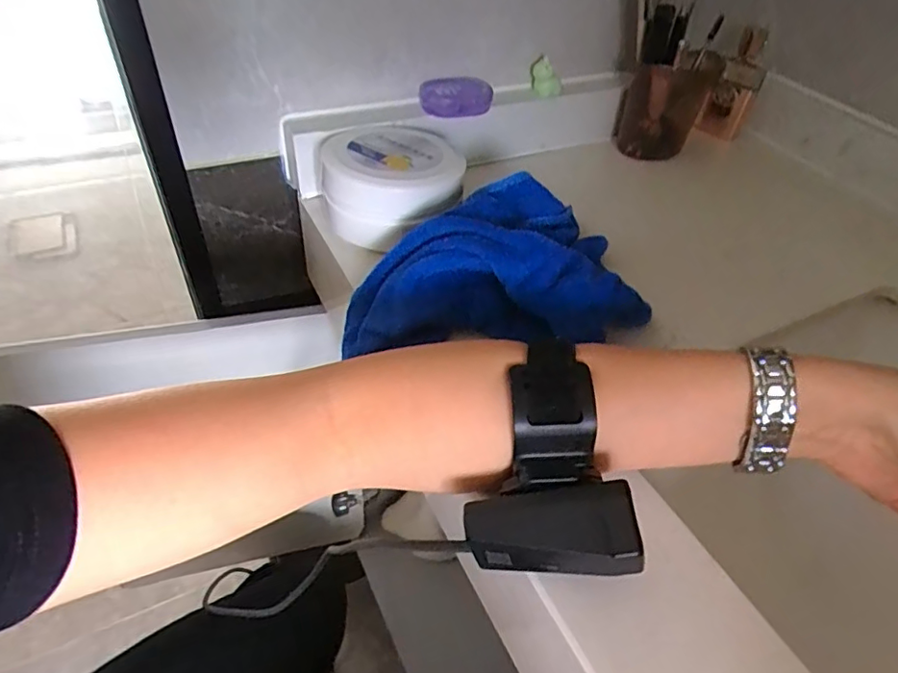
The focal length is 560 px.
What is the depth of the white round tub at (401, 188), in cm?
42.0
